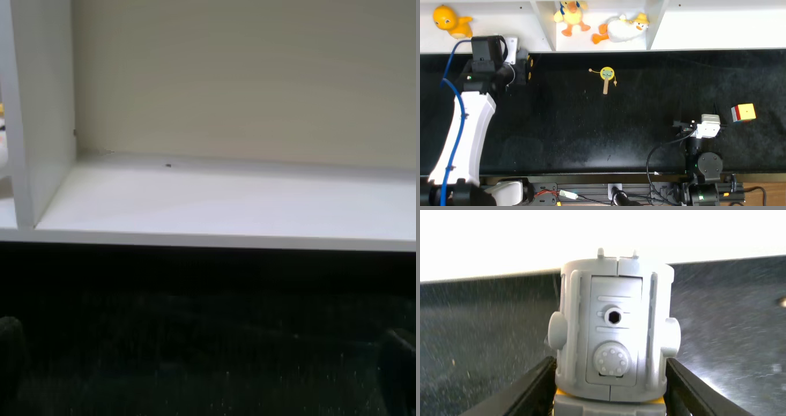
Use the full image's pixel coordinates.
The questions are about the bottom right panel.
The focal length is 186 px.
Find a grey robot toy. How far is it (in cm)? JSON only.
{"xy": [611, 353], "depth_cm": 6.5}
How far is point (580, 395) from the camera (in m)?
0.067
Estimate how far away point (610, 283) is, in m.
0.069
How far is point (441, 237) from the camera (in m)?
0.165
